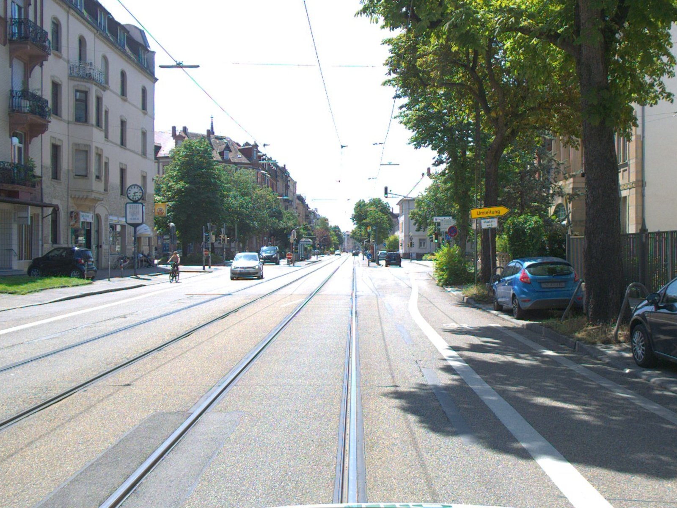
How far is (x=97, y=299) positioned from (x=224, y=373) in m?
15.3

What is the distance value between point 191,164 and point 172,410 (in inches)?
2858

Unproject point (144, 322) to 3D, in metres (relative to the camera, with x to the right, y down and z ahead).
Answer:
(-4.12, 1.38, 14.70)

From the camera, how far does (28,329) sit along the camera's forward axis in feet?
44.5

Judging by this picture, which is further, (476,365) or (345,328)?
(345,328)

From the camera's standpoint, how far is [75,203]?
42.1 m

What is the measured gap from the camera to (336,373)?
8.56m

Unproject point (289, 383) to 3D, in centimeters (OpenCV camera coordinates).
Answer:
(-55, 140, 774)

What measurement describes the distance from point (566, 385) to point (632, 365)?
7.24ft

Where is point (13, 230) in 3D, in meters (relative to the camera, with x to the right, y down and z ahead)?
(-16.24, -1.11, 34.77)

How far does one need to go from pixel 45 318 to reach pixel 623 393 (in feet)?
41.5

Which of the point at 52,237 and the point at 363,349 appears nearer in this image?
the point at 363,349

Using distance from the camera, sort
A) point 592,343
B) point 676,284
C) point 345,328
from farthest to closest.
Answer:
point 345,328 > point 592,343 > point 676,284

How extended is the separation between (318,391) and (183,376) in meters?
1.83

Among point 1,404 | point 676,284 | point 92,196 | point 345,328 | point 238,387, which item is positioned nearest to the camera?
point 1,404

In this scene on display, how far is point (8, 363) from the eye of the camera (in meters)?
9.34

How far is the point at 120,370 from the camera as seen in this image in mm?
8733

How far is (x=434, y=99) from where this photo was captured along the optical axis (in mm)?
27083

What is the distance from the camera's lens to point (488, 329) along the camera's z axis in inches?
550

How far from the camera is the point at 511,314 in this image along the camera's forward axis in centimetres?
1780

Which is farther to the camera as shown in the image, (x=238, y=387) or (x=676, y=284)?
(x=676, y=284)

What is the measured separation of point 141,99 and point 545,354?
50.2 metres

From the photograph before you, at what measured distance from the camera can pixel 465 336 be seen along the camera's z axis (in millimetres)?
12653
